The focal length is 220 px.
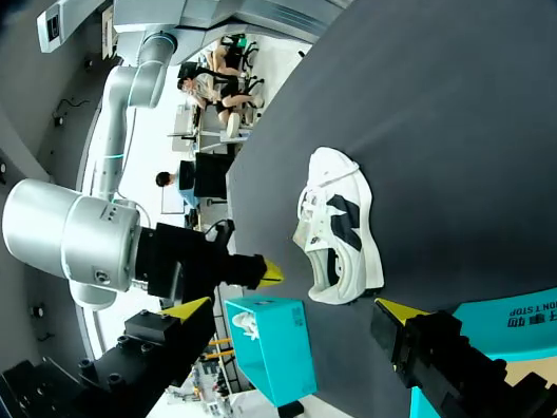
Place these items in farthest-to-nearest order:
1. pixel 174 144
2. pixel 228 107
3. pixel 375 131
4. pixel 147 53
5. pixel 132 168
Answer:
pixel 174 144 > pixel 132 168 > pixel 228 107 > pixel 147 53 > pixel 375 131

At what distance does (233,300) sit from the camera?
29.81 inches

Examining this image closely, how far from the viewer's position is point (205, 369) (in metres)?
2.277

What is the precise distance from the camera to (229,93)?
2.677m

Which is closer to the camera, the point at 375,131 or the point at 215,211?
the point at 375,131

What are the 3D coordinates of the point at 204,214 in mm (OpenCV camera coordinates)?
(-1054, 76, 3037)

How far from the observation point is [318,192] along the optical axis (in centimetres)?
36.5

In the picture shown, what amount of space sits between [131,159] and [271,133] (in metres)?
3.352

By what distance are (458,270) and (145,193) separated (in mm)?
3621

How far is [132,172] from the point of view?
9.763ft

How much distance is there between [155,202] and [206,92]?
1.766m

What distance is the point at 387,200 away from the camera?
33.2cm

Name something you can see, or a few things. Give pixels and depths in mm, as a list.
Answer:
- shoe (338,229): 335 mm

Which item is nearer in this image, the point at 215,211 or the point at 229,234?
the point at 229,234

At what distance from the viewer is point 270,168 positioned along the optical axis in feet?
2.394

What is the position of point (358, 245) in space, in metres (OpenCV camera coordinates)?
(0.125, 0.057, 0.332)

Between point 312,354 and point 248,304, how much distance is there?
24.1 centimetres

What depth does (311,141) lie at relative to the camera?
1.704 feet
